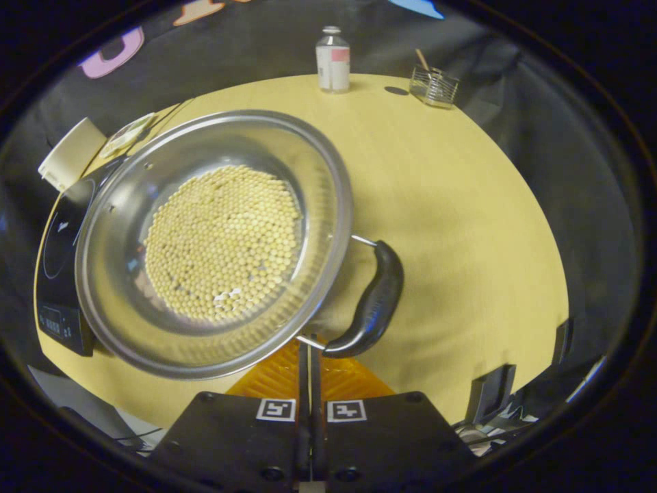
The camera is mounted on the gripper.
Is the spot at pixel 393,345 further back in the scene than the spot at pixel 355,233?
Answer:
no
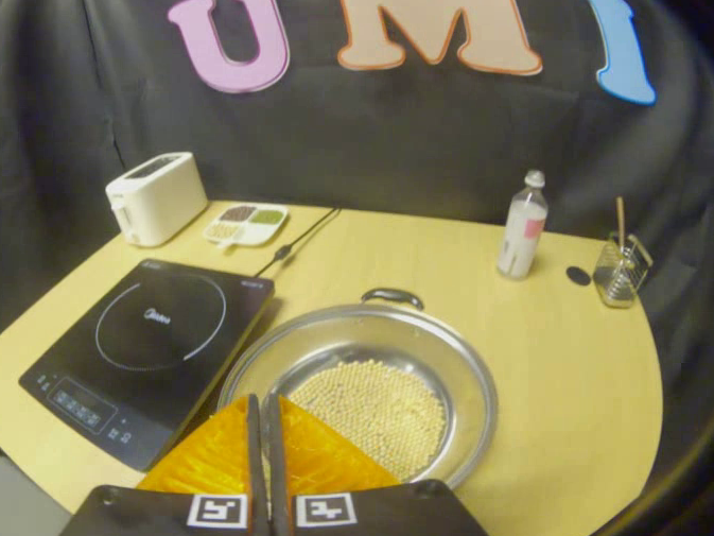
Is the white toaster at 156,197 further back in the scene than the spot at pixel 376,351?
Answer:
yes
